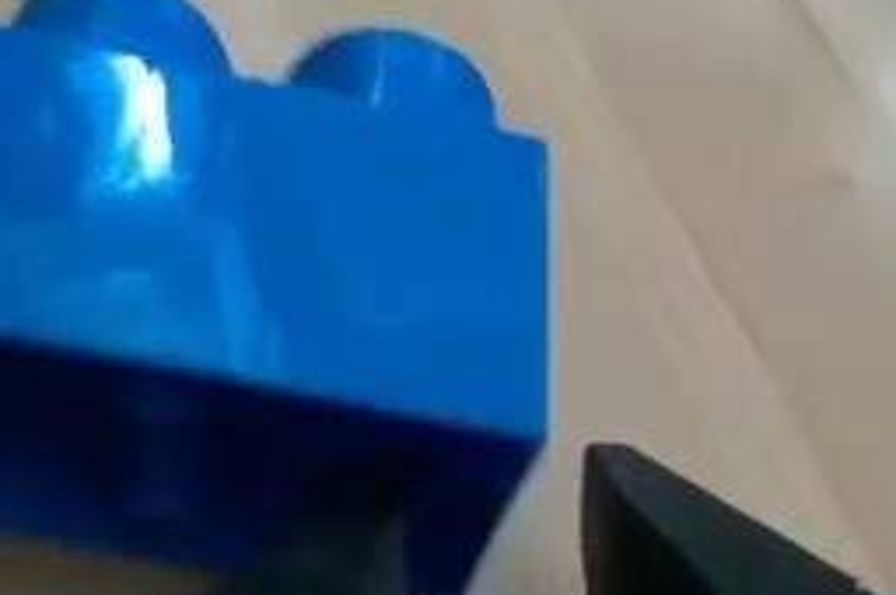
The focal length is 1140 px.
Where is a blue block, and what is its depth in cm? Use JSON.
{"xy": [152, 285], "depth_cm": 9.4}
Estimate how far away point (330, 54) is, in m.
0.123
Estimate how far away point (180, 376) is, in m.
0.091
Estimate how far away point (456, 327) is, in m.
0.098
